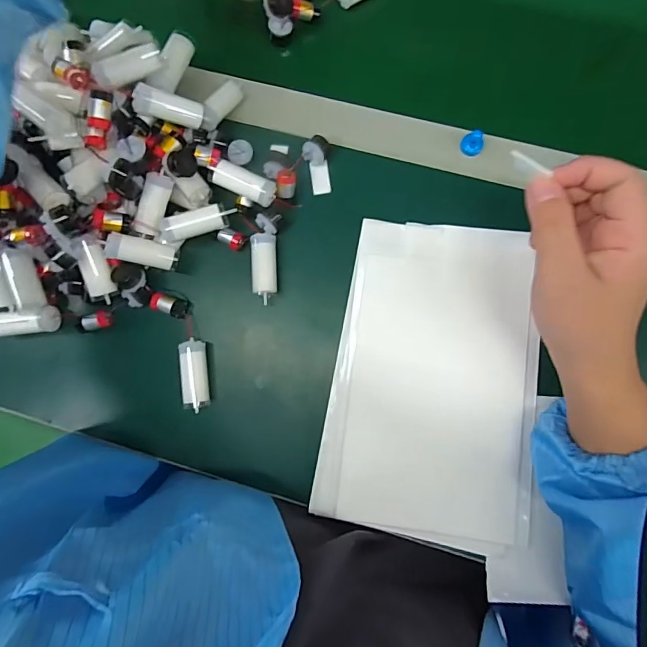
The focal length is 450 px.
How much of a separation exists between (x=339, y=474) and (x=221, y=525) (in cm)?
12.0

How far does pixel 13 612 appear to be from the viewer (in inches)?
7.00

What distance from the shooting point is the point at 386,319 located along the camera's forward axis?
1.215ft

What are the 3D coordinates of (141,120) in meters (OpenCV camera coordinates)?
(-0.139, -0.156, 0.339)

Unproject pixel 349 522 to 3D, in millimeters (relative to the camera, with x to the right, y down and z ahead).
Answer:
(21, 152, 364)

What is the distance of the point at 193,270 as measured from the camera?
39.2 cm

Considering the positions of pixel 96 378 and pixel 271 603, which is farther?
pixel 96 378

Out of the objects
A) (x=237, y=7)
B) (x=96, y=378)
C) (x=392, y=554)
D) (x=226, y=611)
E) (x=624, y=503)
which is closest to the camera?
(x=226, y=611)

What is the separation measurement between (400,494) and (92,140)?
0.35 m

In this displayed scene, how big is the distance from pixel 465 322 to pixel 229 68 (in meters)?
0.44

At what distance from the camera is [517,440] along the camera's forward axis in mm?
354

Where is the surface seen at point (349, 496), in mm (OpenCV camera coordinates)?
(21, 132, 364)

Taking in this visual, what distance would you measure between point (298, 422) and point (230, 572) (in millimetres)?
139

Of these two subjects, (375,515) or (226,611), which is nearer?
(226,611)

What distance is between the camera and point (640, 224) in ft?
0.79

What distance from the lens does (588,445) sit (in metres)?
0.29

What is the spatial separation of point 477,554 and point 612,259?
241 mm

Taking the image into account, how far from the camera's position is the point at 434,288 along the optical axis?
0.37m

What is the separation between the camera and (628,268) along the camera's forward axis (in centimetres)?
24.7

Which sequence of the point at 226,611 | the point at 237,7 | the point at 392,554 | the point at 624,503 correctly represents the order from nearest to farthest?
the point at 226,611 → the point at 624,503 → the point at 392,554 → the point at 237,7

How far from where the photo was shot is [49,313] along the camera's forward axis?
0.39 metres

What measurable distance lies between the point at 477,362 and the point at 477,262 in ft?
0.27
